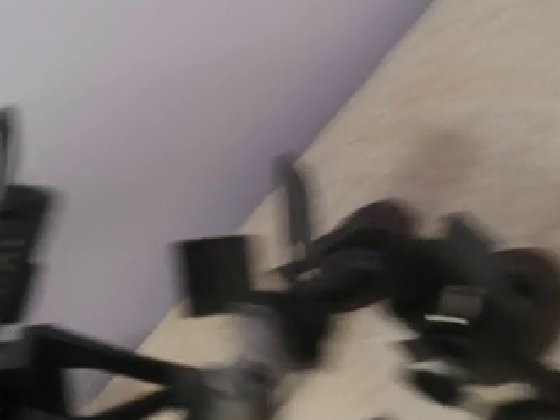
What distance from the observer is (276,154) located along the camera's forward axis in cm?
84.3

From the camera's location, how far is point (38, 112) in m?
0.733

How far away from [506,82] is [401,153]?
0.103 meters

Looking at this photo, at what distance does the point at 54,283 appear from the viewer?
80.1cm

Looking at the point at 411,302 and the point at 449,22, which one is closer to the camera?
the point at 411,302

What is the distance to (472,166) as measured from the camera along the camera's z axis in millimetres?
625

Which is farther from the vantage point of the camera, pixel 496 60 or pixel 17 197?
pixel 496 60

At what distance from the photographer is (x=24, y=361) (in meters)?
0.367

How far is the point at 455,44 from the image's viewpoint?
72.4cm

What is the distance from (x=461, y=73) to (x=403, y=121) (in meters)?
0.062

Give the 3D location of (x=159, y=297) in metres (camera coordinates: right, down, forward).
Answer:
(-0.119, 0.086, 0.852)

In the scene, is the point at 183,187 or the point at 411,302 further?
the point at 183,187

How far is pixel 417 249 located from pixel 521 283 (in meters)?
0.290

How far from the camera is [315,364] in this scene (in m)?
0.233

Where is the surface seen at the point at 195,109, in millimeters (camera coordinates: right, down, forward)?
(-78, -92, 790)

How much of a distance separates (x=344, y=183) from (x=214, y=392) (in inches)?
20.67

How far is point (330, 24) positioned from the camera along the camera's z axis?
0.811m

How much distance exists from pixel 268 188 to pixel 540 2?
1.059 feet

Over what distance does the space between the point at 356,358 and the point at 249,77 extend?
1.029 feet

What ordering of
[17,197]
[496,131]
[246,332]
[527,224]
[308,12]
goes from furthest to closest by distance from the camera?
[308,12] > [496,131] > [527,224] > [17,197] > [246,332]

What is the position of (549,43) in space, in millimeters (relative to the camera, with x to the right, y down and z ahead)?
(208, -129, 641)

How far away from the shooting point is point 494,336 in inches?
9.94

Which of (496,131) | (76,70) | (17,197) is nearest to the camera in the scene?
(17,197)
